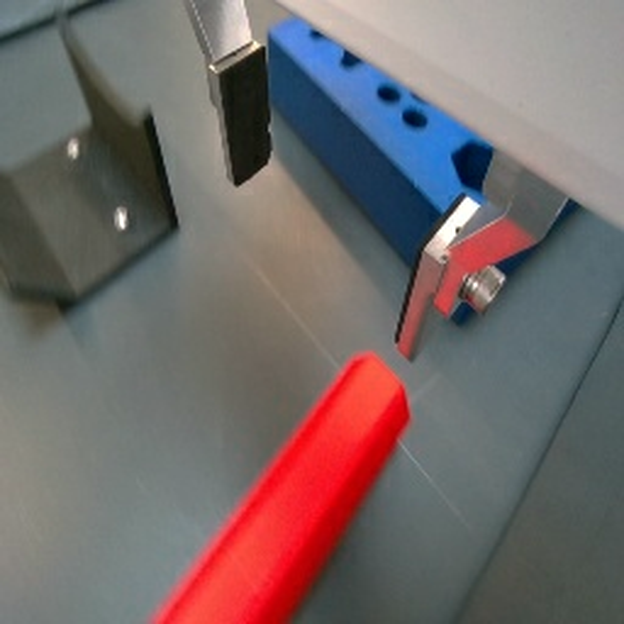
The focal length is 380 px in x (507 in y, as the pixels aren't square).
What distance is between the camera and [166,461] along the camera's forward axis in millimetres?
210

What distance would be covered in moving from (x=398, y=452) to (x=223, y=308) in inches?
5.11

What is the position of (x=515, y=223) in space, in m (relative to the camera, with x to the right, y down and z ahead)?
(0.051, -0.016, 0.091)

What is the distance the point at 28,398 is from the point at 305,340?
0.17 meters

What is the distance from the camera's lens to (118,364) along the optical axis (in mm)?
233

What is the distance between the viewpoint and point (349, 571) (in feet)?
0.62

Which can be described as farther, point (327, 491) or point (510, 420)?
point (510, 420)

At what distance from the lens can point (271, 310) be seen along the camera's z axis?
254 mm

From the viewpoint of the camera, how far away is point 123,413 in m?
0.22

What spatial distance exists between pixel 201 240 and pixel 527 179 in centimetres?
23.1

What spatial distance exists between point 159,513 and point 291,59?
0.26m

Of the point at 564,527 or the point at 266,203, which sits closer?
the point at 564,527

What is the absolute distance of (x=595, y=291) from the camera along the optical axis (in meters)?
0.27

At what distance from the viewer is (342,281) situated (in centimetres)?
26.7

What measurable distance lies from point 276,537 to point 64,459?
129mm

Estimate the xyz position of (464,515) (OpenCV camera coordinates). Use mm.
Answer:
(86, 83, 204)

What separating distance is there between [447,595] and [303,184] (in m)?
0.23

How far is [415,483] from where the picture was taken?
0.689ft

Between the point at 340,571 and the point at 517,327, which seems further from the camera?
the point at 517,327

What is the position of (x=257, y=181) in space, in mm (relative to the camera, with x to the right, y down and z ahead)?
(-38, -79, 306)

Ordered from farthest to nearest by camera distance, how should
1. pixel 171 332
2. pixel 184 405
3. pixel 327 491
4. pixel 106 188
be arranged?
pixel 106 188 > pixel 171 332 > pixel 184 405 > pixel 327 491

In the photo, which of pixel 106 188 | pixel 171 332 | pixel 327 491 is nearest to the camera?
pixel 327 491

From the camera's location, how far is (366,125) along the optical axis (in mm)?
262
